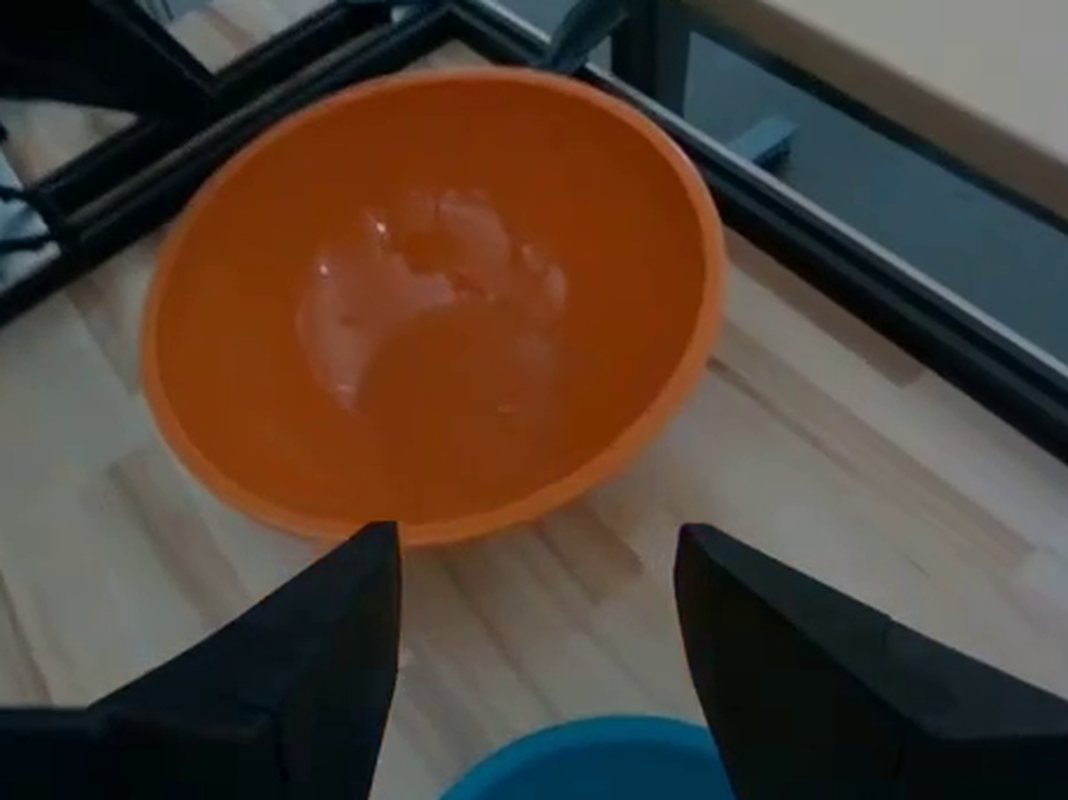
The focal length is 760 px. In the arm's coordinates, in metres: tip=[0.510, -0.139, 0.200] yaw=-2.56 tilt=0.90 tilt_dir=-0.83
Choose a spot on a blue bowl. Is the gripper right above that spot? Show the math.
Blue bowl: pixel (613, 777)
Going straight down, the gripper lands at: (594, 715)
Offset right in the picture ≈ 0.004 m
Offset up in the picture ≈ -0.016 m
Picture right, in the arm's axes = (cos(yaw), sin(yaw)) = (cos(-2.56), sin(-2.56)) = (-0.836, -0.549)
Picture up, in the arm's axes = (-sin(yaw), cos(yaw)) = (0.549, -0.836)
Move = offset right · picture right + offset up · picture up = 0.004 · (-0.836, -0.549) + (-0.016) · (0.549, -0.836) = (-0.012, 0.011) m
New position = tip + move = (0.510, -0.139) + (-0.012, 0.011) = (0.498, -0.128) m
Length of the move = √((-0.012)² + 0.011²) = 0.016 m
Lined up (within 0.02 m)? 0.016 < 0.02, so yes
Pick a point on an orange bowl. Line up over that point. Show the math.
Orange bowl: pixel (438, 303)
Going straight down, the gripper lands at: (594, 715)
Offset right in the picture ≈ -0.062 m
Offset up in the picture ≈ 0.197 m
Picture right, in the arm's axes = (cos(yaw), sin(yaw)) = (cos(-2.56), sin(-2.56)) = (-0.836, -0.549)
Picture up, in the arm's axes = (-sin(yaw), cos(yaw)) = (0.549, -0.836)
Move = offset right · picture right + offset up · picture up = -0.062 · (-0.836, -0.549) + 0.197 · (0.549, -0.836) = (0.160, -0.131) m
New position = tip + move = (0.510, -0.139) + (0.160, -0.131) = (0.670, -0.270) m
Length of the move = √(0.160² + (-0.131)²) = 0.207 m
Already lined up (within 0.02 m)? 0.207 ≥ 0.02, so no
